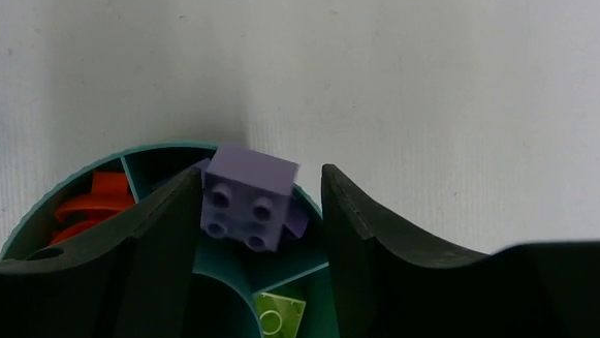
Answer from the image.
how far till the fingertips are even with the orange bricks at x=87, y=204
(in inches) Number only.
0.3
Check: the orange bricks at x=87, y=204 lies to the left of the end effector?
Yes
